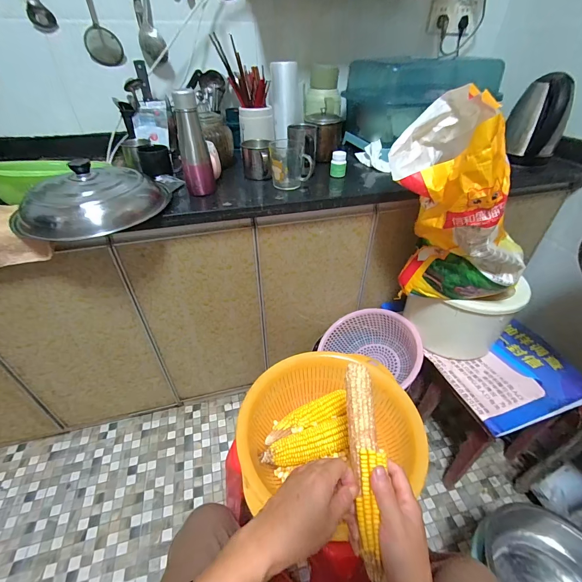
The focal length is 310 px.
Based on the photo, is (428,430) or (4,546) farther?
(428,430)

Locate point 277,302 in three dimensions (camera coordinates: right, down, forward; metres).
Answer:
(-0.044, 0.036, 0.972)

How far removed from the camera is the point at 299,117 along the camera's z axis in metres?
0.97

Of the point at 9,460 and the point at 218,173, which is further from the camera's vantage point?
the point at 9,460

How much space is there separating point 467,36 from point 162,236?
127.0 centimetres

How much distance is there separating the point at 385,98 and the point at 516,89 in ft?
2.15

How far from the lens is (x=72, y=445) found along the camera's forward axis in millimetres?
1041

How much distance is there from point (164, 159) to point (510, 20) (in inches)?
50.42

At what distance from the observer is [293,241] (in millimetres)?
846

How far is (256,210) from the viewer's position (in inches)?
28.33

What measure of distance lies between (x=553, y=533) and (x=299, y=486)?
70.6cm

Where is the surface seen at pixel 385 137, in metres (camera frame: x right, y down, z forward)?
(0.324, -0.527, 1.045)

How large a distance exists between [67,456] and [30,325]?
0.51m

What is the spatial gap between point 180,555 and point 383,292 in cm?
87.7

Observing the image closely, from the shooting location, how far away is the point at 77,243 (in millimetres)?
657

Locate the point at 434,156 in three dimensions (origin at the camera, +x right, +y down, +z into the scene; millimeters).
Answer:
(330, -310, 704)

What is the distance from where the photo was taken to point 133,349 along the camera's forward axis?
3.042ft

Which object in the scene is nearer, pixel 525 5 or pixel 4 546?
pixel 4 546

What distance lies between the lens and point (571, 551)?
62.3 cm

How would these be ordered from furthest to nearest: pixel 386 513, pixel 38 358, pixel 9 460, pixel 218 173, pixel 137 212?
pixel 9 460
pixel 38 358
pixel 218 173
pixel 137 212
pixel 386 513

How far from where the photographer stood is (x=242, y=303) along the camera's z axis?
0.93 m

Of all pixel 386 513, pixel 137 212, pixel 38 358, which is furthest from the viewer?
pixel 38 358

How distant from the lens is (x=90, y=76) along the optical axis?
0.94 m
